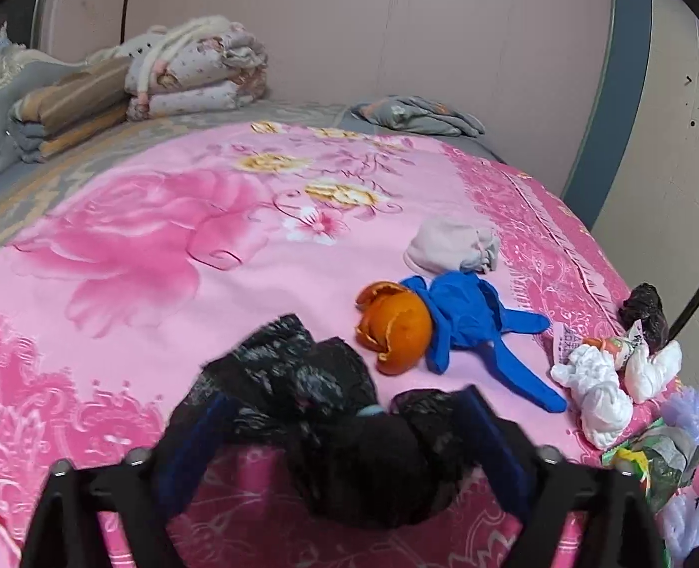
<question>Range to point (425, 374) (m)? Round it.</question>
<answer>0.17 m from the camera.</answer>
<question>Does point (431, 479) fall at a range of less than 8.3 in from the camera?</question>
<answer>Yes</answer>
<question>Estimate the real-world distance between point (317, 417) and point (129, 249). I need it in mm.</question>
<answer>225 mm or so.</answer>
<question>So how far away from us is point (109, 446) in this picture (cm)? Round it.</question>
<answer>Approximately 10 cm.</answer>
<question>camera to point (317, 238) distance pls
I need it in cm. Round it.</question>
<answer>That's 28 cm.</answer>
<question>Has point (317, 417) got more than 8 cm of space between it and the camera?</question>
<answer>Yes</answer>
